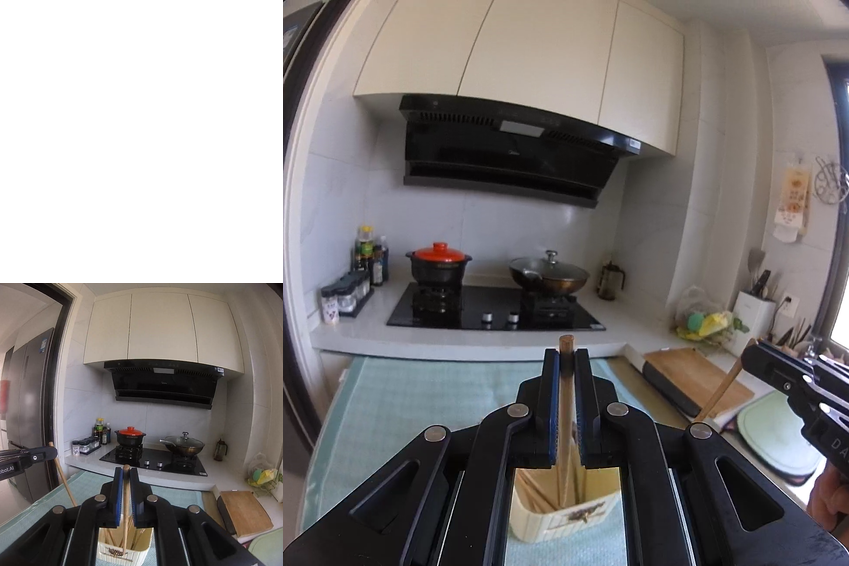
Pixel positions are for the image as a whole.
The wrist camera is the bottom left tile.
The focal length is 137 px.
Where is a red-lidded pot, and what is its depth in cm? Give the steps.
Location: (130, 435)
Edge pixels: (116, 430), (141, 443)
Apparent span = √((141 − 116)² + (443 − 430)²) = 28 px
Actual span ≈ 21.6 cm
Depth = focal length × actual span / apparent span = 137 × 21.6 / 28 = 105.7 cm
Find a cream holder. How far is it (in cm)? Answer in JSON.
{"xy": [128, 551], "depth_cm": 24.3}
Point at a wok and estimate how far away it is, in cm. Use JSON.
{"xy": [183, 446], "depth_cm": 83.4}
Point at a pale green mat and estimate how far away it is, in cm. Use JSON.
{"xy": [87, 488], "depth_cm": 69.2}
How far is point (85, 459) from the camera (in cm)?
93.1
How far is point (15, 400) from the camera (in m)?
1.012
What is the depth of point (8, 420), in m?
1.127
